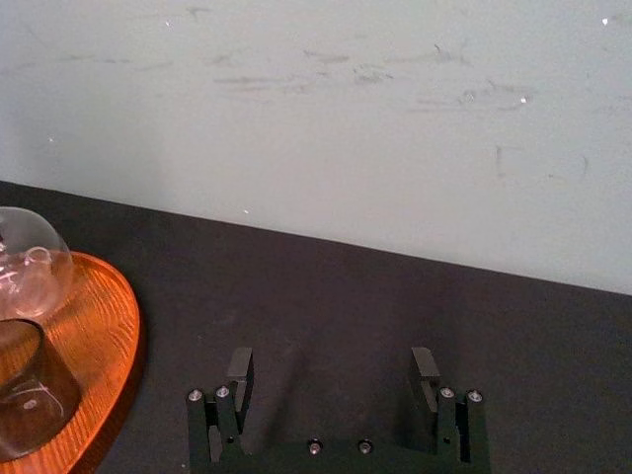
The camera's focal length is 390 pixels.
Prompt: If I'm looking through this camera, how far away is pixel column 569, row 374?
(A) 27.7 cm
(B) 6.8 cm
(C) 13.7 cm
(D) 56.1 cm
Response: A

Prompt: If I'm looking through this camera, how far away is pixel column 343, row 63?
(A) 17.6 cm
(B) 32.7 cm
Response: B

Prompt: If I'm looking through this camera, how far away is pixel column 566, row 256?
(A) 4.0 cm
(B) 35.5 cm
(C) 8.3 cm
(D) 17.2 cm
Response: B

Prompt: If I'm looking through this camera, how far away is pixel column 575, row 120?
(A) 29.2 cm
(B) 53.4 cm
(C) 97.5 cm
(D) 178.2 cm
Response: A

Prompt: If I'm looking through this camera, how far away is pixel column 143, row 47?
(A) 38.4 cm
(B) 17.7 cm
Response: A

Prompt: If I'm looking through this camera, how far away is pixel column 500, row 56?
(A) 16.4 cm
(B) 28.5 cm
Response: B

